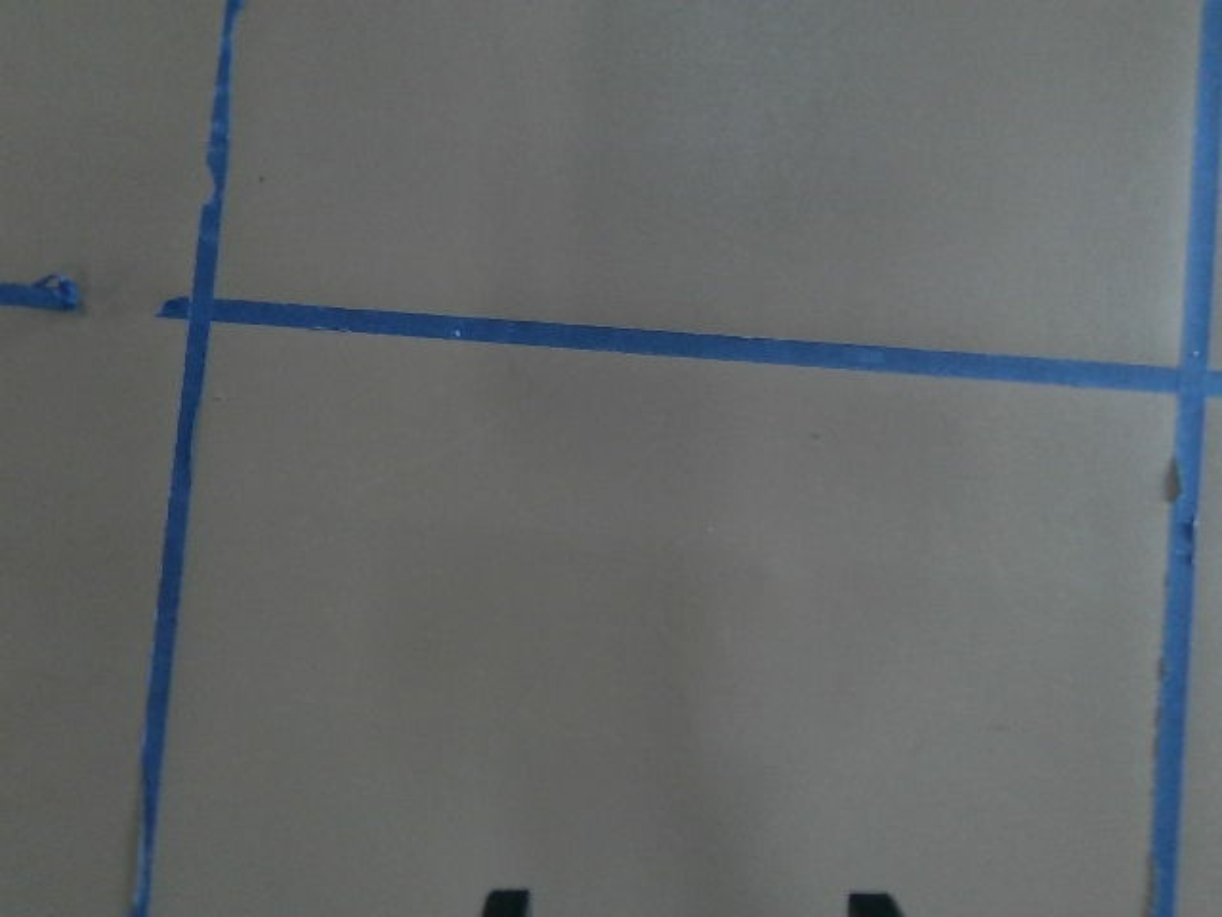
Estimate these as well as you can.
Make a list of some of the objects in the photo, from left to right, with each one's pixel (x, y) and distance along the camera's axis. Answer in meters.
1. blue tape: [54, 293]; 0.386 m
2. blue tape: [168, 598]; 0.376 m
3. blue tape: [1072, 373]; 0.345 m
4. blue tape: [1196, 381]; 0.341 m

